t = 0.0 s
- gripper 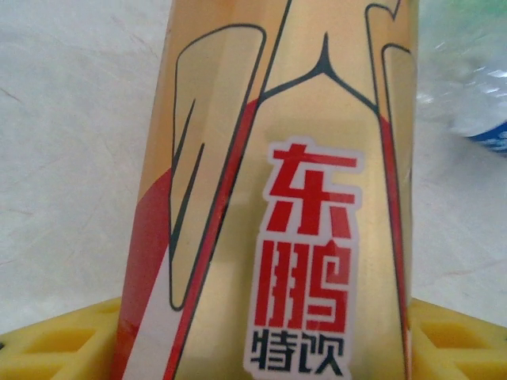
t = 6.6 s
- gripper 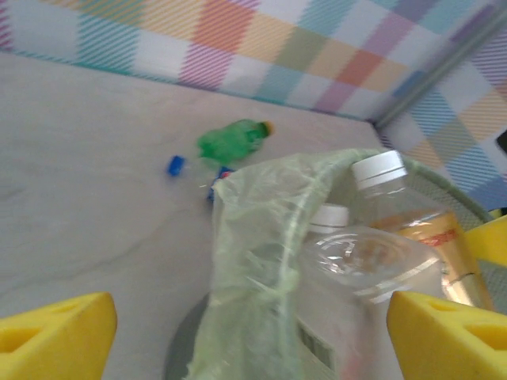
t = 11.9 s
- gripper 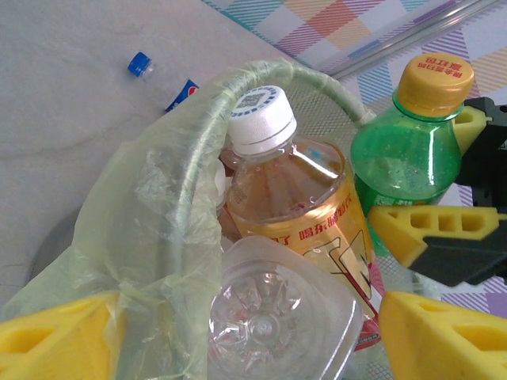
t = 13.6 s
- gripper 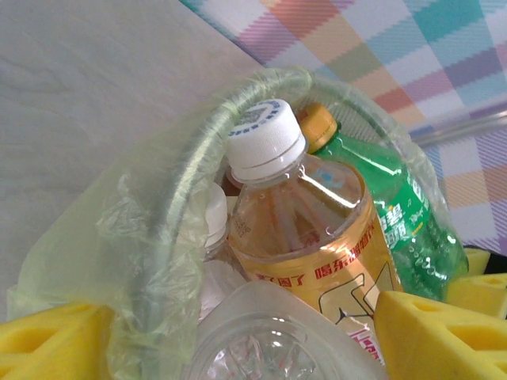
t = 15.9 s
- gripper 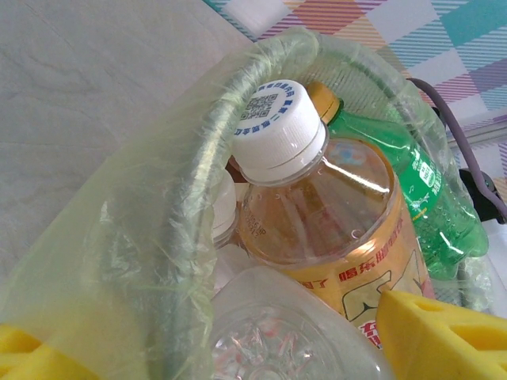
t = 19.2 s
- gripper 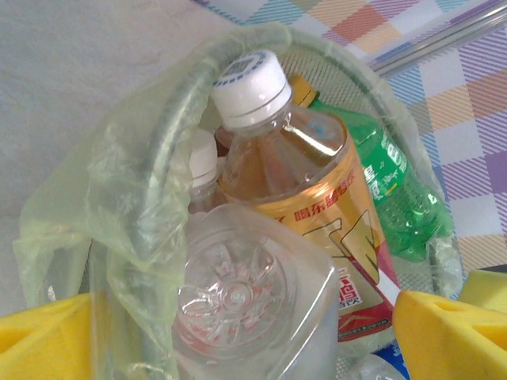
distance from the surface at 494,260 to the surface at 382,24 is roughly 57 centimeters
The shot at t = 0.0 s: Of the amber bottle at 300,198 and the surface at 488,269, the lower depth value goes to the amber bottle at 300,198.
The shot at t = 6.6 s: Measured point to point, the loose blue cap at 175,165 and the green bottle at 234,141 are 10 centimeters apart.
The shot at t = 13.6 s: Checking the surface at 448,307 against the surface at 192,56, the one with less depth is the surface at 448,307.
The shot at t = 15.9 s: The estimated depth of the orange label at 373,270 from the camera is 12 centimeters.
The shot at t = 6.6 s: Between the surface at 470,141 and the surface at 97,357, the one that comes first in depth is the surface at 97,357.
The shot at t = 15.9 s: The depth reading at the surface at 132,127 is 37 centimeters.
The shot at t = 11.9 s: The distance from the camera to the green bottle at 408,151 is 16 centimeters.
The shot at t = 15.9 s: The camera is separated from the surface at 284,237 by 13 centimeters.
